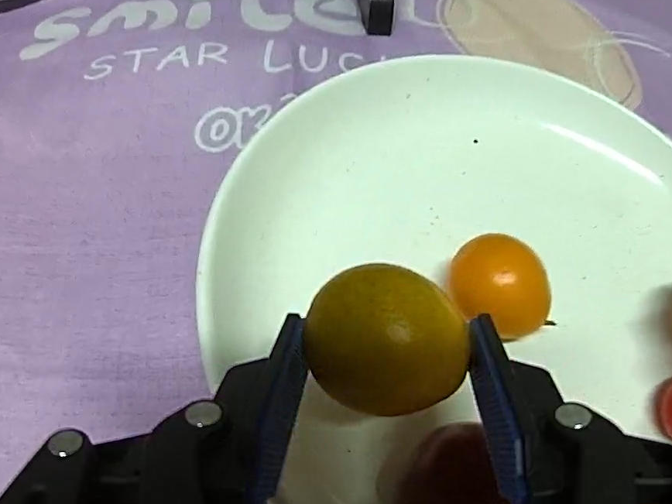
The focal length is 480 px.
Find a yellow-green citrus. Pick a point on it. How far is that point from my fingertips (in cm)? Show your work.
Where the fingertips would meet: pixel (385, 327), depth ≈ 13.1 cm
Yellow-green citrus: pixel (387, 340), depth ≈ 9.8 cm
Ahead = object depth - fingertip depth = 9.8 - 13.1 = -3.3 cm
Right of the fingertips ≈ 0.1 cm
Down from the fingertips ≈ -0.6 cm
Distance = sqrt(ahead^2 + right^2 + down^2) = sqrt((-3.3)^2 + 0.1^2 + (-0.6)^2) = 3.4 cm
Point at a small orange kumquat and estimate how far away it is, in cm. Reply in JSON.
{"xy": [501, 283], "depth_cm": 15.0}
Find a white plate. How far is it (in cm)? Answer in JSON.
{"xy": [387, 146], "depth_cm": 21.6}
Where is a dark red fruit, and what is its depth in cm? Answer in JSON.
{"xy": [449, 491], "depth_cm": 10.1}
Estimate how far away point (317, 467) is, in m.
0.123
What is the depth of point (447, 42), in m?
0.304
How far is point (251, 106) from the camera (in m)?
0.231
